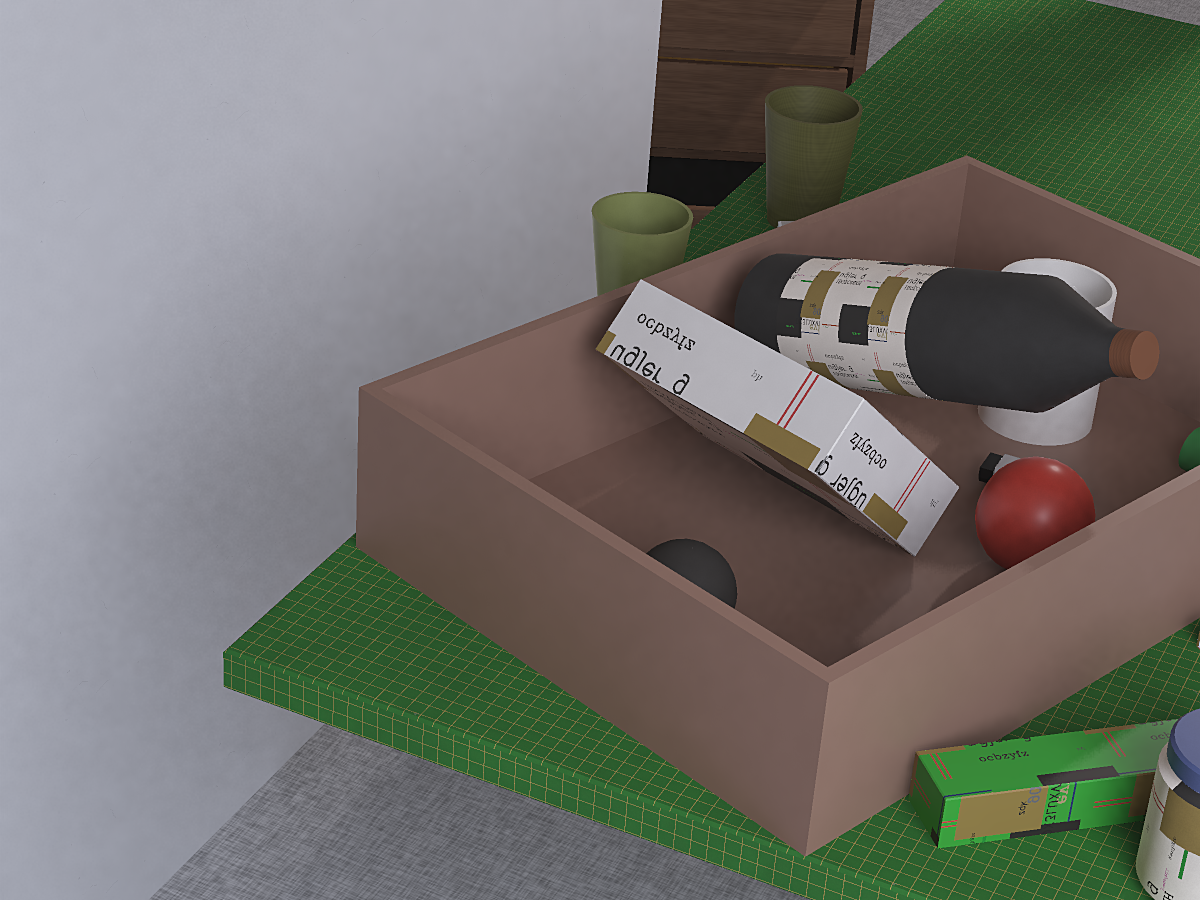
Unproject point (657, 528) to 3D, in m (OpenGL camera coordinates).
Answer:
(0.038, -0.052, -1.722)

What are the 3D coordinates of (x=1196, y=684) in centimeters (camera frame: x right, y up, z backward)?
(37.3, -14.7, -161.3)

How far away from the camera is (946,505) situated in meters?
1.712

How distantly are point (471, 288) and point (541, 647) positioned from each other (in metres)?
1.097

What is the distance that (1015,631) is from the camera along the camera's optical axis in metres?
1.508

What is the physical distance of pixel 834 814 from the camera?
1.448 m

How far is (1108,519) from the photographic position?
154.6 cm

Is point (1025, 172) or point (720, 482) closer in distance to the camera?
point (720, 482)

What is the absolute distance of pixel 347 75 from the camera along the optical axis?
2.259 meters

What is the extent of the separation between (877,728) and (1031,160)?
0.968m

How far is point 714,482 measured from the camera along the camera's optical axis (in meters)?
1.777

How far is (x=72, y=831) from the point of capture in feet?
7.183

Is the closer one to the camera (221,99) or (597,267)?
(597,267)

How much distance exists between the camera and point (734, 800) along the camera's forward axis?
4.842 feet

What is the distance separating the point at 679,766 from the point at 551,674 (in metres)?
0.111

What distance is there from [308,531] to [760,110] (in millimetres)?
1226

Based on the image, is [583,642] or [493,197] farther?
[493,197]

